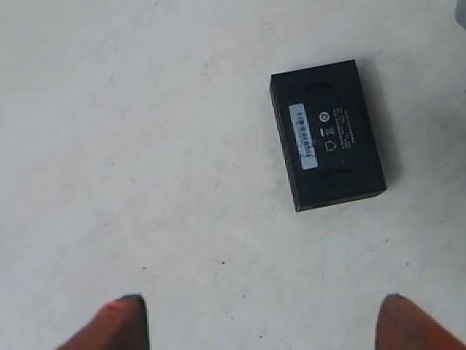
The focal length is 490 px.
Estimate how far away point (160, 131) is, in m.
0.311
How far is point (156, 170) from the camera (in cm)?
30.6
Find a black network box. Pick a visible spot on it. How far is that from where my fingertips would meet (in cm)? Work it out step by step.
Where the fingertips would meet: pixel (267, 329), depth ≈ 12.0 cm
Black network box: pixel (331, 155), depth ≈ 28.8 cm
Ahead = object depth − fingertip depth = 28.8 − 12.0 = 16.8 cm
Right of the fingertips ≈ 4.0 cm
Down from the fingertips ≈ -5.7 cm
Distance = √(ahead² + right² + down²) = √(16.8² + 4.0² + (-5.7)²) = 18.2 cm
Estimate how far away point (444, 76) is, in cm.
32.2
